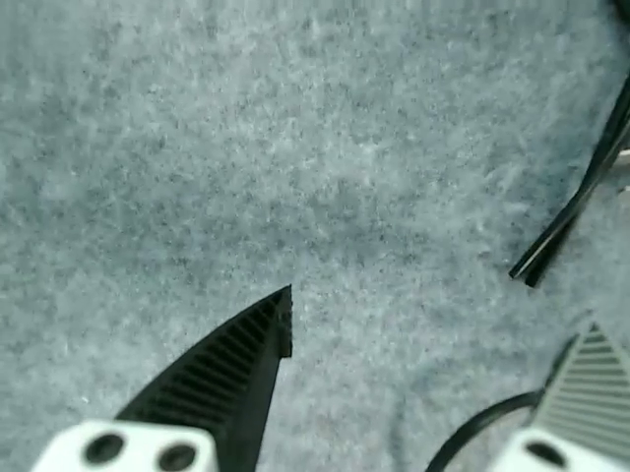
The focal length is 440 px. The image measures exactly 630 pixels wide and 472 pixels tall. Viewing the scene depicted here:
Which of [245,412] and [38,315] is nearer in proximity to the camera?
[245,412]

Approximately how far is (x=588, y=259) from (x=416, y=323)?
0.193ft

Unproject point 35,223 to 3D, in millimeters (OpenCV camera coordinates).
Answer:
(-98, -5, 157)

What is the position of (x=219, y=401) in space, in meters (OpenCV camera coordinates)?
(-0.019, 0.033, 0.088)

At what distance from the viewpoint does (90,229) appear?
0.16 metres

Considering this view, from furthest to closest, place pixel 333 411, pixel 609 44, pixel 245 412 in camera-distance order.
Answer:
pixel 333 411 → pixel 609 44 → pixel 245 412

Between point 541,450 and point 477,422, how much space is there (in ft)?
0.31

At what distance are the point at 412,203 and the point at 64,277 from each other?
0.12 m

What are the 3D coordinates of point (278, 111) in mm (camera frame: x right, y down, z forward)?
(-12, -41, 144)

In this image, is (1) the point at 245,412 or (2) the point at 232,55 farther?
(2) the point at 232,55

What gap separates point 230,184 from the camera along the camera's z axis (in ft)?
0.49

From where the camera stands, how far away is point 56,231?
157 mm

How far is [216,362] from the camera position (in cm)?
9.7

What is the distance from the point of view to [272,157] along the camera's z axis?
147mm

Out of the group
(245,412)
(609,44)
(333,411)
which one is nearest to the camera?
(245,412)

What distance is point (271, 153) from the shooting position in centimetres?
14.7

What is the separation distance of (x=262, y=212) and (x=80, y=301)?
0.243 ft

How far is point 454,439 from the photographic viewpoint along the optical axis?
15.8cm

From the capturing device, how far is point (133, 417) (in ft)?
0.26

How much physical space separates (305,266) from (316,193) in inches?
1.01

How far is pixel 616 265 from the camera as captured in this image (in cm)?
14.5

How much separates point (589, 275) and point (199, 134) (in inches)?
5.37
